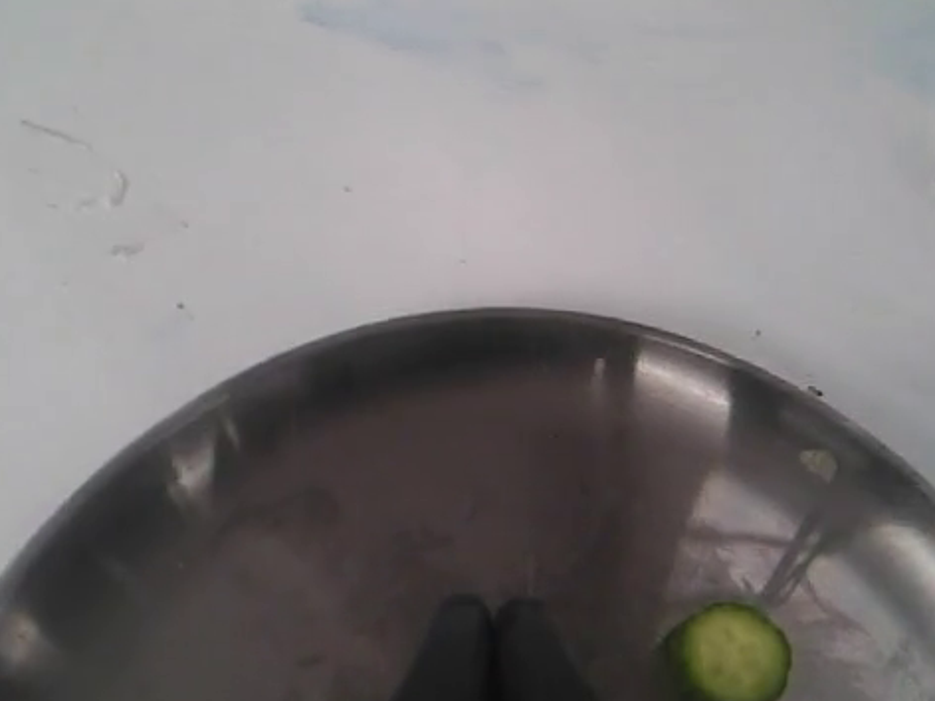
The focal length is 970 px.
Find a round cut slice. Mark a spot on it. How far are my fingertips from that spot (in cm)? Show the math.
Where the fingertips would meet: pixel (493, 669), depth: about 12.0 cm
Round cut slice: pixel (726, 658), depth: about 21.5 cm
Ahead = object depth - fingertip depth = 21.5 - 12.0 = 9.5 cm
Right of the fingertips: about 5.2 cm
Down from the fingertips: about 2.3 cm
Distance = sqrt(ahead^2 + right^2 + down^2) = sqrt(9.5^2 + 5.2^2 + 2.3^2) = 11.1 cm
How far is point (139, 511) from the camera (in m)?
0.198
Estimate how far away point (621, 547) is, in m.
0.236
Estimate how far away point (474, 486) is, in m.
0.229
